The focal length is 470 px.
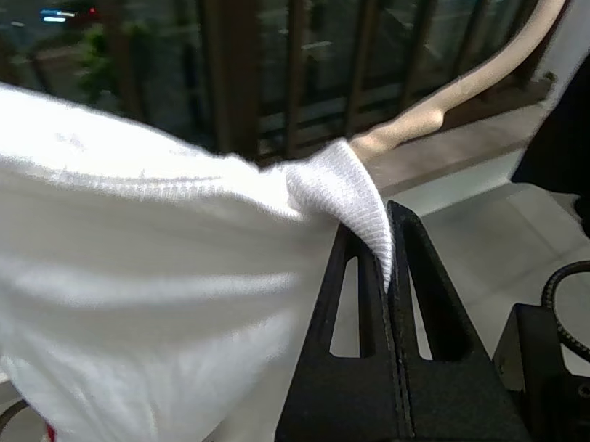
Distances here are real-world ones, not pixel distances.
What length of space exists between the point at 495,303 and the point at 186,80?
87.5 centimetres

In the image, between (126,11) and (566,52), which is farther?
(566,52)

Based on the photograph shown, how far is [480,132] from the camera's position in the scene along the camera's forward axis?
1.108m

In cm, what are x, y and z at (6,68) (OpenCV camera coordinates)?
(-34.8, -18.4, 60.9)

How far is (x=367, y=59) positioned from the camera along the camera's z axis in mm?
857

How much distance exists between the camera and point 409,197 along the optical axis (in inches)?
44.38

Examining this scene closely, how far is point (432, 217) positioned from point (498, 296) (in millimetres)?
266

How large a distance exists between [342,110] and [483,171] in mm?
494

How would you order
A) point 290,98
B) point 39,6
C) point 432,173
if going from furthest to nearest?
point 432,173 > point 290,98 > point 39,6

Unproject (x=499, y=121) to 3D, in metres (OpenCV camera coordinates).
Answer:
(0.510, -0.247, 1.141)

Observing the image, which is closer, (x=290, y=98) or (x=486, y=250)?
(x=290, y=98)

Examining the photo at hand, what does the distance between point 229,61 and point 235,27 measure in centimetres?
5.6

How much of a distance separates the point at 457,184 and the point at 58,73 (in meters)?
0.909

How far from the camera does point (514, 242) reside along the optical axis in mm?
1250

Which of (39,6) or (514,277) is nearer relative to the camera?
(39,6)

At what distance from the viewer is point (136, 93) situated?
711mm

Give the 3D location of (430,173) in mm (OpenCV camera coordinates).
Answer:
(304, -104, 1037)

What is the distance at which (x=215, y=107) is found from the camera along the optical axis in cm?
75.9

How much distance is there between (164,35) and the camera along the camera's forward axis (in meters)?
0.694

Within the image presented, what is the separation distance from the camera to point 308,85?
85.6cm

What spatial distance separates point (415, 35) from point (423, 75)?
108 millimetres

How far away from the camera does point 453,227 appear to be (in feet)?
4.164

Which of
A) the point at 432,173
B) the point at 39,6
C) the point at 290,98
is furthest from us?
the point at 432,173
